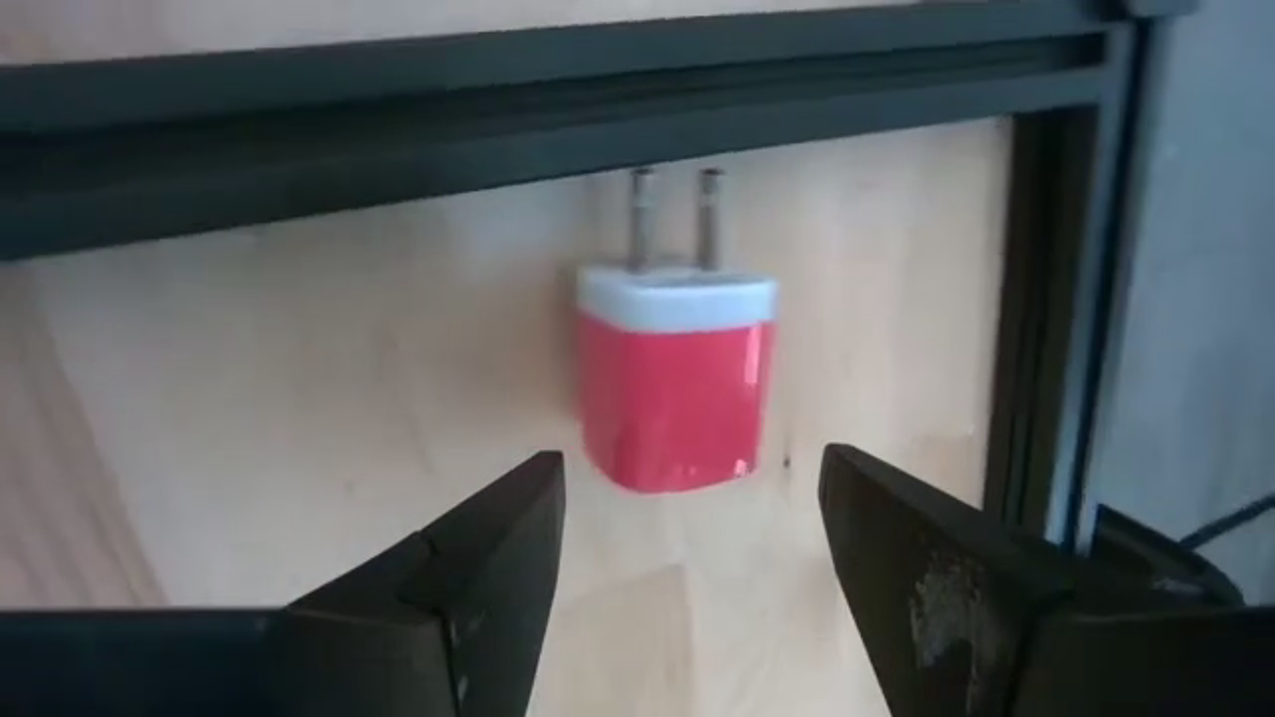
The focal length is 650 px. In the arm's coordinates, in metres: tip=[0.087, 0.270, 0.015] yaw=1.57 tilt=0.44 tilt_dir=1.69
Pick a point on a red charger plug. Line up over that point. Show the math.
Red charger plug: at (678, 389)
Going straight down, the gripper lands at: (701, 477)
Error right in the picture ≈ -0.006 m
Error up in the picture ≈ 0.017 m
Picture right, in the arm's axes = (cos(yaw), sin(yaw)) = (cos(1.57), sin(1.57)) = (0.001, 1.000)
Picture up, in the arm's axes = (-sin(yaw), cos(yaw)) = (-1.000, 0.001)
Move = error right * picture right + error up * picture up = -0.006 * (0.001, 1.000) + 0.017 * (-1.000, 0.001) = (-0.017, -0.006) m
New position = tip + move = (0.087, 0.270) + (-0.017, -0.006) = (0.070, 0.264) m
Distance to move = sqrt((-0.017)^2 + (-0.006)^2) = 0.018 m
Lined up to begin with (within 0.02 m)? 0.018 < 0.02, so yes
